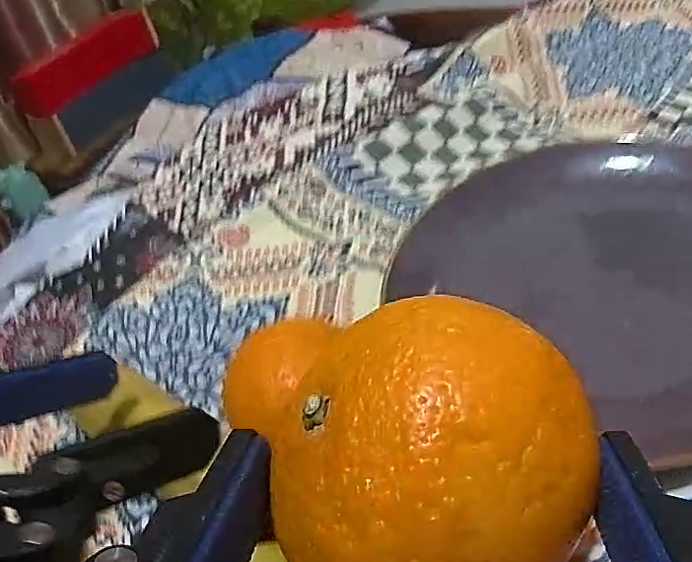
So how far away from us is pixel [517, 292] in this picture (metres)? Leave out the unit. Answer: 0.253
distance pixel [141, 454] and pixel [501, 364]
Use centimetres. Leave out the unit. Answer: 9.2
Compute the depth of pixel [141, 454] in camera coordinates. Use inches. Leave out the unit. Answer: 5.5
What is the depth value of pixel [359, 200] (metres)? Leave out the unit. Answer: 0.338
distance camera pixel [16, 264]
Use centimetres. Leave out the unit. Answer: 79.2
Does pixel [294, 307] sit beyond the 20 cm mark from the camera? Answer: Yes
